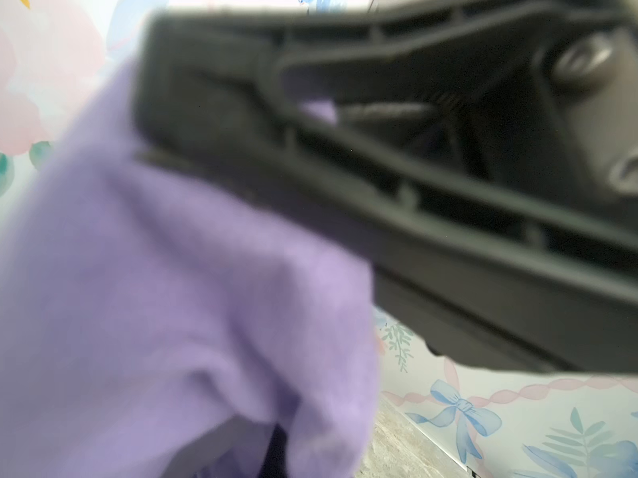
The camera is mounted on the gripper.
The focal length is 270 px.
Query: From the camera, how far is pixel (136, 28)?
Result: Around 289 mm.
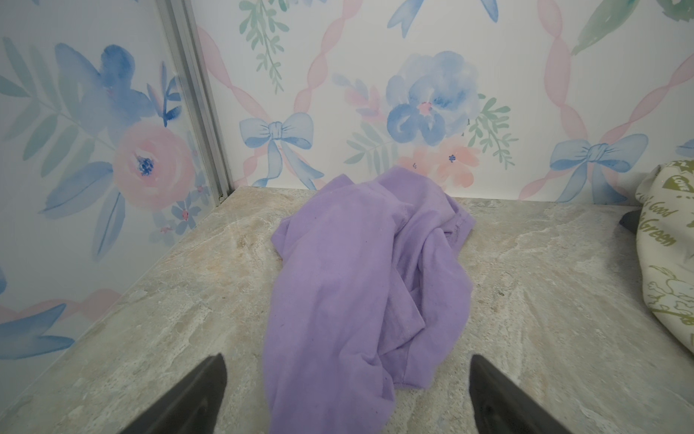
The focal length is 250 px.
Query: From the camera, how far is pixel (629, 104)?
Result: Around 405 mm.
